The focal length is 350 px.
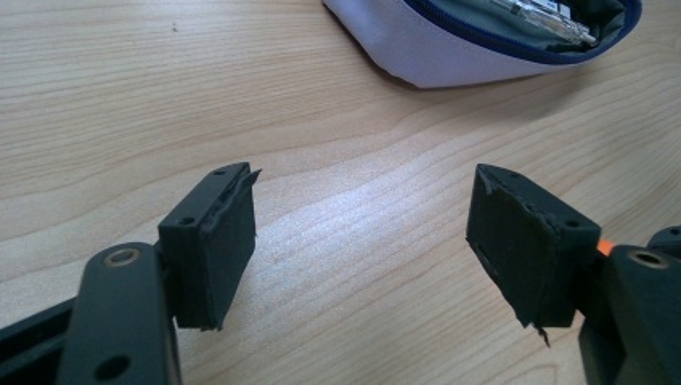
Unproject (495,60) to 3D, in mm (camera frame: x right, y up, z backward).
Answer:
(78, 67, -175)

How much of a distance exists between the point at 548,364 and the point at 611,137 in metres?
0.17

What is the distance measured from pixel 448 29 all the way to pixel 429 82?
3.2 centimetres

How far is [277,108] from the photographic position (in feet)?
0.53

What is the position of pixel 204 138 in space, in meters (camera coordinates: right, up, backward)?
(-0.055, 0.022, -0.142)

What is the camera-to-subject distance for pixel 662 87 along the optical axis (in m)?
0.28

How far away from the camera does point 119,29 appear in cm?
15.7

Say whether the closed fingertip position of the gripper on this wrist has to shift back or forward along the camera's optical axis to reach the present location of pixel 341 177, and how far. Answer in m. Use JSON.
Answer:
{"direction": "forward", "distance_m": 0.039}

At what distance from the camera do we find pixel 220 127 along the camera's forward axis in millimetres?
146

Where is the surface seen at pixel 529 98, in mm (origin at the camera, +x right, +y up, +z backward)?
(121, 60, -222)

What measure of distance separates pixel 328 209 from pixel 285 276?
0.108 feet

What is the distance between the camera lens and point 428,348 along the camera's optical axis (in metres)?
0.12

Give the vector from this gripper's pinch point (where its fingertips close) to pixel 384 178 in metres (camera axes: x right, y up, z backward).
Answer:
(0.010, 0.008, -0.046)

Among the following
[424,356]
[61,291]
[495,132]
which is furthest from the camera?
[495,132]

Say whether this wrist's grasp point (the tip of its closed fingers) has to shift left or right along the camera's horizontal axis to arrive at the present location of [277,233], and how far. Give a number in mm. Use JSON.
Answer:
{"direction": "left", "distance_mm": 34}

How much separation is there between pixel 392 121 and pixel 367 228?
64 mm

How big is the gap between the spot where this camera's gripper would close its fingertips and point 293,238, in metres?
0.04

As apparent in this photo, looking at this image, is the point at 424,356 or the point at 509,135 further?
the point at 509,135

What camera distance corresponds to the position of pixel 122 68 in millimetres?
147

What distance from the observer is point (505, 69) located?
0.612ft

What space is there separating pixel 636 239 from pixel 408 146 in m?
0.14

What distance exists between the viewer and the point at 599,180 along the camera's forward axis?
0.660 ft

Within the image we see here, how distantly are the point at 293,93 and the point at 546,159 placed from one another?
0.15m

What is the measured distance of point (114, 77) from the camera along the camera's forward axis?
0.14 meters

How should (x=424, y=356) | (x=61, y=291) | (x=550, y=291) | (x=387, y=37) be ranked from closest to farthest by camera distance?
1. (x=550, y=291)
2. (x=61, y=291)
3. (x=424, y=356)
4. (x=387, y=37)

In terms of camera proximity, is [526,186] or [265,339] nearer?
[526,186]
